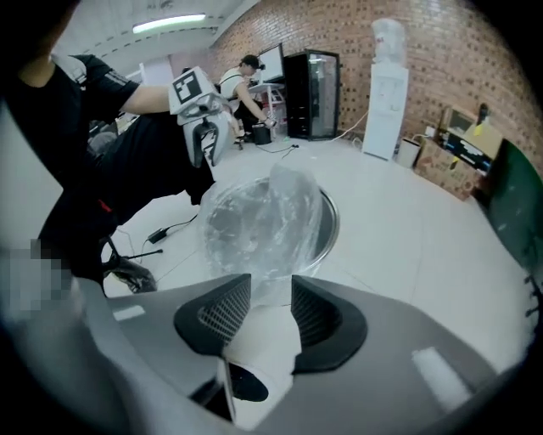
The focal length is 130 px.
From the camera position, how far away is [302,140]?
147.2cm

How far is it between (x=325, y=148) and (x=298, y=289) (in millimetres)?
1446

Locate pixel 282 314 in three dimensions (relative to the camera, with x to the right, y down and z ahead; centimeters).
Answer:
(3.2, 31.3, 33.3)

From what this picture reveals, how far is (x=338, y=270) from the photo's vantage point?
1.316ft

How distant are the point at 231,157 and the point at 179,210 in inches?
33.60

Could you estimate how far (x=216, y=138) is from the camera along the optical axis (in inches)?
9.14

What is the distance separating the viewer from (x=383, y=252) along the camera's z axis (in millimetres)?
406

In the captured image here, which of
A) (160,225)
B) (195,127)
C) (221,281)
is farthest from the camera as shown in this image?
(160,225)

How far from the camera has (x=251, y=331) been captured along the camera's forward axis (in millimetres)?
305

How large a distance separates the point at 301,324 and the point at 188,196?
1.079 m

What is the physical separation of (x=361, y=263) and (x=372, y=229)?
187 millimetres

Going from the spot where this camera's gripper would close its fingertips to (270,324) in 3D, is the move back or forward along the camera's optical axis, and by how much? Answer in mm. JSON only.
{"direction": "forward", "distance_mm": 212}

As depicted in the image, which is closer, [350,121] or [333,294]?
[333,294]

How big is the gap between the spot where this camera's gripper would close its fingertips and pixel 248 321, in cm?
37.0

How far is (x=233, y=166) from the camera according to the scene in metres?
1.161

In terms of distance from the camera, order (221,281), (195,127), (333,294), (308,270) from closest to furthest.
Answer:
(333,294)
(221,281)
(308,270)
(195,127)

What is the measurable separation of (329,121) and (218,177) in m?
1.464

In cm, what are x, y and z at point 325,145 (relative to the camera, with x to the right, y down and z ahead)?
(59.3, -74.7, 126.4)

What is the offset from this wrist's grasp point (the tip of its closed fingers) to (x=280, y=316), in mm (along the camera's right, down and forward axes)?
(33, 265, 224)

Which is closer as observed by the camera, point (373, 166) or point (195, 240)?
point (195, 240)

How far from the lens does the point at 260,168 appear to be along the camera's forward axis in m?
1.028

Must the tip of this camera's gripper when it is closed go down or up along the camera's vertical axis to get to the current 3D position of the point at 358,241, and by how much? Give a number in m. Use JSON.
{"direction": "down", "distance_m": 0.065}

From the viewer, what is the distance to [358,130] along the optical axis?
1.232 meters

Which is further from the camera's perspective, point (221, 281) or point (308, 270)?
point (308, 270)

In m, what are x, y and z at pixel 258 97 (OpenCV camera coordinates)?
(-0.229, -1.964, 1.727)

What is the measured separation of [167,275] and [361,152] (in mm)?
1779

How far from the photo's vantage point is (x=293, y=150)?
1.235m
